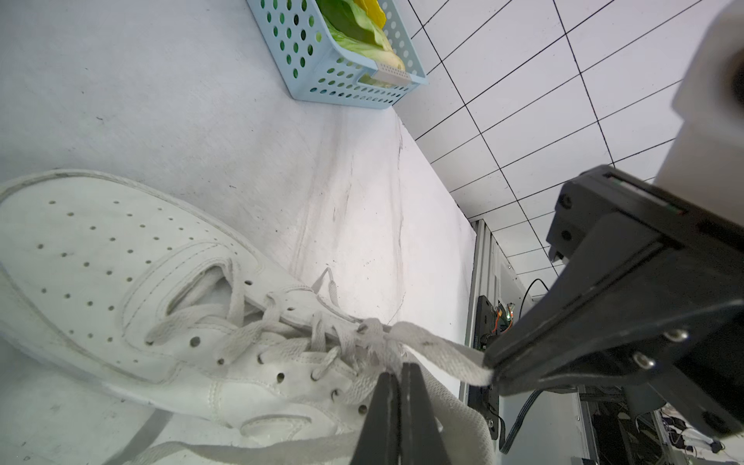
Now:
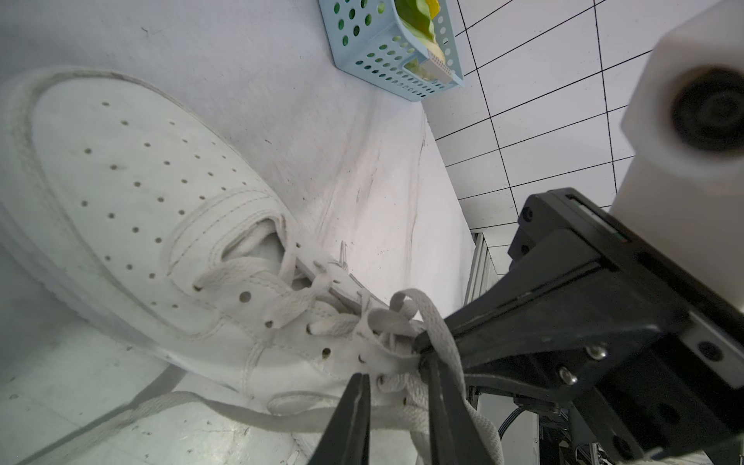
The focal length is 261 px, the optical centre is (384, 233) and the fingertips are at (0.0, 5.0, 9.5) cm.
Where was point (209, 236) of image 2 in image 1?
[155, 295]
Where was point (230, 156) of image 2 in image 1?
[178, 216]
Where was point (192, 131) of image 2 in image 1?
[136, 204]
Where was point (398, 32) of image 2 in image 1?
[338, 55]
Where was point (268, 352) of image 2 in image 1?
[226, 386]
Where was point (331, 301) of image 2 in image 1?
[280, 330]
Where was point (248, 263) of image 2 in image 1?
[191, 312]
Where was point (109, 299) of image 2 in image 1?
[82, 364]
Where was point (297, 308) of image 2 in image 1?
[242, 343]
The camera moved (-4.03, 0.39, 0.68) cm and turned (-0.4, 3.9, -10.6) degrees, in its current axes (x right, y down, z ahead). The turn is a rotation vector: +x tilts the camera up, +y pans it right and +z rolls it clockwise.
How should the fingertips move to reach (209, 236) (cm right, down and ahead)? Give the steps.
In image 1: (155, 295)
Lens distortion: small
Corrected for the turn = (155, 295) rotated by (0.4, -3.9, 10.6) degrees = (114, 249)
Parallax in x = 114 - 209 = -95 px
Pixels from centre = 114 - 384 = -270 px
Depth = (focal length × move right - pixels from centre × move ahead) / parallax = (261 × (-4.03) - (-270) × 0.68) / (-95) = (-1051.83 - (-183.6)) / (-95) = -868.23 / (-95) = 9.1 cm
Right of the camera = (x - centre x) × depth / focal length = (209 - 384) × 9.1 / 261 = -6.1 cm
Down from the camera = (y - centre y) × depth / focal length = (236 - 233) × 9.1 / 261 = 0.1 cm
From the fingertips = (right, down, depth) - fingertips = (-6.1, 0.1, 9.1) - (0.0, 5.0, 9.5) = (-6.1, -4.9, -0.4) cm
Between the fingers? no
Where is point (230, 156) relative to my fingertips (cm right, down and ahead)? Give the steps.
In image 1: (178, 216)
Lens distortion: small
Corrected for the turn = (178, 216) rotated by (0.4, -3.9, 10.6) degrees = (155, 172)
Parallax in x = 155 - 230 = -75 px
Pixels from centre = 155 - 384 = -229 px
Depth = (focal length × move right - pixels from centre × move ahead) / parallax = (261 × (-4.03) - (-229) × 0.68) / (-75) = (-1051.83 - (-155.72)) / (-75) = -896.11 / (-75) = 11.9 cm
Right of the camera ≈ -7.1 cm
Down from the camera ≈ -3.3 cm
From the fingertips = (right, down, depth) - fingertips = (-7.1, -3.3, 11.9) - (0.0, 5.0, 9.5) = (-7.1, -8.3, 2.4) cm
Between the fingers? no
